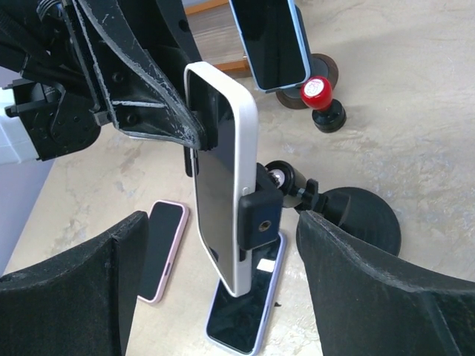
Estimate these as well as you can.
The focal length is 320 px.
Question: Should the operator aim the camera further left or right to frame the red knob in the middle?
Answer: right

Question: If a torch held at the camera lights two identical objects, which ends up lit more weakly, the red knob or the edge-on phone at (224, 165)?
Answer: the red knob

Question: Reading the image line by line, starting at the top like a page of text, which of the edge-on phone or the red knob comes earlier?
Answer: the red knob

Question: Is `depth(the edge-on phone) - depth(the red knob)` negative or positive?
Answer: negative

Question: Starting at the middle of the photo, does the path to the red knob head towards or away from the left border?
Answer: away from

